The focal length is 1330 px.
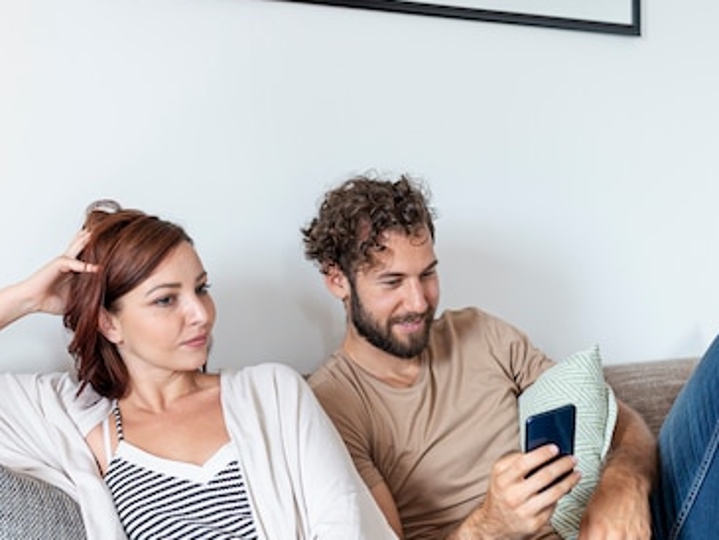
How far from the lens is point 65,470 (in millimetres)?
1935

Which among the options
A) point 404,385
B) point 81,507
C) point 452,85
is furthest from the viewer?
point 452,85

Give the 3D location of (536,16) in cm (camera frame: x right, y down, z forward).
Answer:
(38, -54, 286)

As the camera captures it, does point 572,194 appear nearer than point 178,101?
No

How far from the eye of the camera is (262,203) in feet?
8.24

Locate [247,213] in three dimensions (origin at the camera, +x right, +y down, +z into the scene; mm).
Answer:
(-209, -105, 2495)

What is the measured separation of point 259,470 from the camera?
1.90m

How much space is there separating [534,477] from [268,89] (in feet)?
3.38

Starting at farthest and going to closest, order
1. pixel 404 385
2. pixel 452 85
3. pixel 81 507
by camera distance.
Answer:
pixel 452 85 > pixel 404 385 > pixel 81 507

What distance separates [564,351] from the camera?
9.68 ft

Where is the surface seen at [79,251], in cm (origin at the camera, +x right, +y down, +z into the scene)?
(-43, -3, 204)

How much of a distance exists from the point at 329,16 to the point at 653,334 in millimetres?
1101

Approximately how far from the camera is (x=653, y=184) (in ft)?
10.1

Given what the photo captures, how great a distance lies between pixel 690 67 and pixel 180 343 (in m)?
1.65

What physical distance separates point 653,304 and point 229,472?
147 centimetres

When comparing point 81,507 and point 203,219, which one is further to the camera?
point 203,219

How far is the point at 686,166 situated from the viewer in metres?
3.14

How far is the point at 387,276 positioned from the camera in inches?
86.6

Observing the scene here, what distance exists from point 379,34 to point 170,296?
881 millimetres

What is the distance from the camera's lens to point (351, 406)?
2177 mm

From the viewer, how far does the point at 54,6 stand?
230 cm

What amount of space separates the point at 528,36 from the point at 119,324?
126 cm
